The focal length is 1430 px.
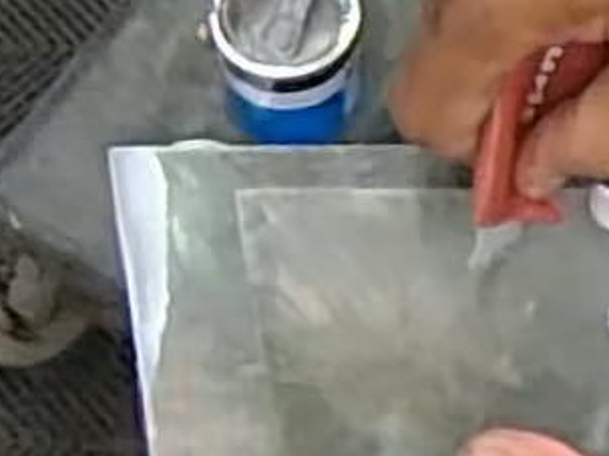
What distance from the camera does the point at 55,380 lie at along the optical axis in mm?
1366

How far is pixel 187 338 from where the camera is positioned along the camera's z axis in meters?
0.403

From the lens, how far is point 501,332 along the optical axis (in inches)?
14.43

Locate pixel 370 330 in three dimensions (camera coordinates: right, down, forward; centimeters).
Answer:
(1.7, 2.6, 36.6)

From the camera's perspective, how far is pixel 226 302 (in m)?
0.405

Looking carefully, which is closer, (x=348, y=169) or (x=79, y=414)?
(x=348, y=169)

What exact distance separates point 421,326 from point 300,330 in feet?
0.100

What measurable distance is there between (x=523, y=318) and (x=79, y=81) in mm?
811

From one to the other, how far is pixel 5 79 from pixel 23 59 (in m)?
0.027

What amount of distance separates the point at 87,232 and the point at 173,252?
686mm

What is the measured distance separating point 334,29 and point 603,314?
65.6 cm

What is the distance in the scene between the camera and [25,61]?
1.463 m

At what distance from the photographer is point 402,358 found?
365 mm

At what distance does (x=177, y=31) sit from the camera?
114.0 centimetres

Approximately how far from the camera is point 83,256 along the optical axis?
3.484ft

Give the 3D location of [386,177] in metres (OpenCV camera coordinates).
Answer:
(0.023, -0.014, 0.402)

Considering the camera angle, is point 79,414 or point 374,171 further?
point 79,414

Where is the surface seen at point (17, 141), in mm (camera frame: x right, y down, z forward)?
(-219, -67, 1112)

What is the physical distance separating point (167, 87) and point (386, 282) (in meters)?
0.792

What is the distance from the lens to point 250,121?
3.564 feet
